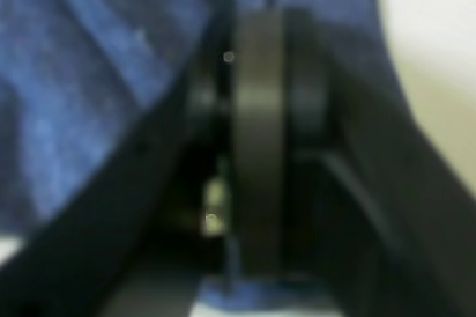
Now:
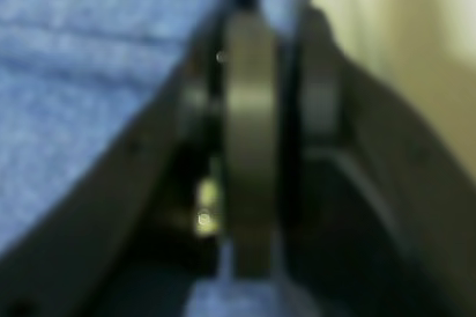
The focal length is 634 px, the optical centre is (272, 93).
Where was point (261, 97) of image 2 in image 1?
moved
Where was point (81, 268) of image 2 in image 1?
on the gripper
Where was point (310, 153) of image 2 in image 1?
on the gripper
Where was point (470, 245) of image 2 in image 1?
on the gripper
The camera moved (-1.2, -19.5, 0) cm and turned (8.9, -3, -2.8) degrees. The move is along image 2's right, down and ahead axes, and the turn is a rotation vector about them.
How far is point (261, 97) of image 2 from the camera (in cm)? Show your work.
In image 1: it moved, so can't triangulate
Depth by eye ≈ 8.9 cm
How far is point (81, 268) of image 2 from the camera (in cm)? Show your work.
In image 1: it moves with the camera, so can't triangulate
Depth by eye ≈ 6.3 cm
